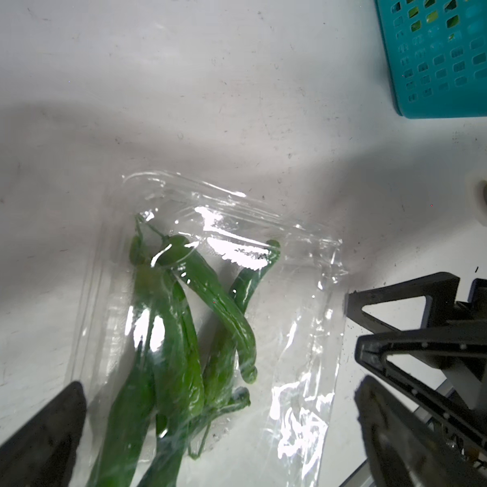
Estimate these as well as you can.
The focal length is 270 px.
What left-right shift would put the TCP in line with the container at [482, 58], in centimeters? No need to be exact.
Right 20 cm
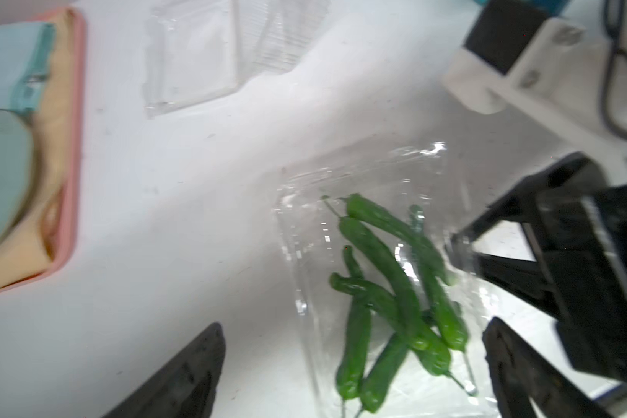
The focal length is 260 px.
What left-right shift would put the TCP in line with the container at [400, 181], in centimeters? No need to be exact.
Right 5 cm
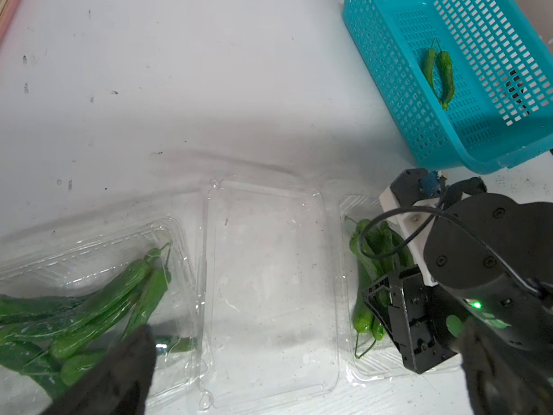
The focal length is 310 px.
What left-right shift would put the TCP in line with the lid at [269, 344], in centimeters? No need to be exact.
Left 3 cm
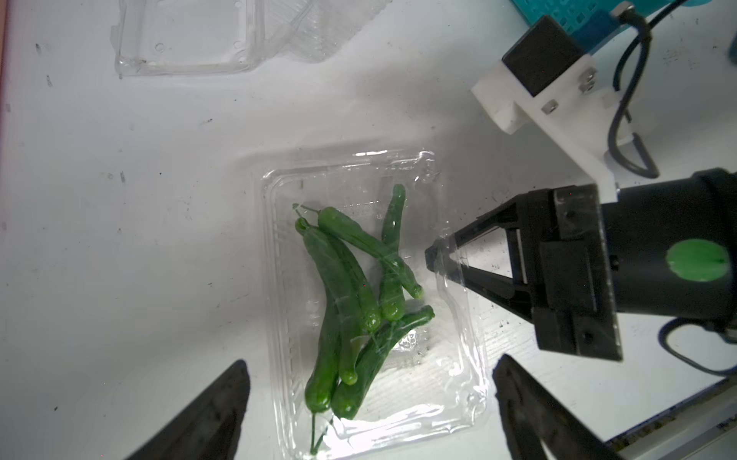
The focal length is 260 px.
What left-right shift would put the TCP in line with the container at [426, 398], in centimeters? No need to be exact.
Right 5 cm
